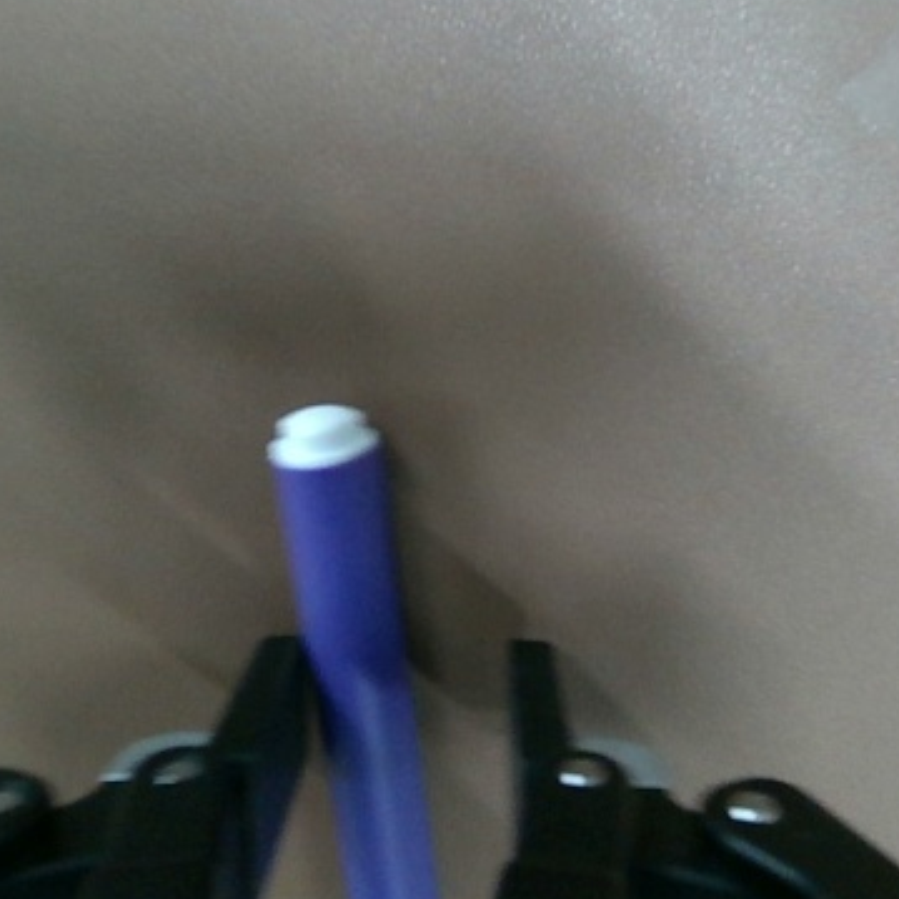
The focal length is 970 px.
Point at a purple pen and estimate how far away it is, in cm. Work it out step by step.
Location: (324, 457)
Opposite edges: (316, 673), (405, 657)
Span in the image = √((405 − 316)² + (673 − 657)²) = 90 px
Real span ≈ 1.3 cm
Depth = focal length × real span / span in the image = 970 × 1.3 / 90 = 14.0 cm
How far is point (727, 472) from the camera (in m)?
0.146
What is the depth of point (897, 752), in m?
0.156
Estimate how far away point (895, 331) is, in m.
0.140
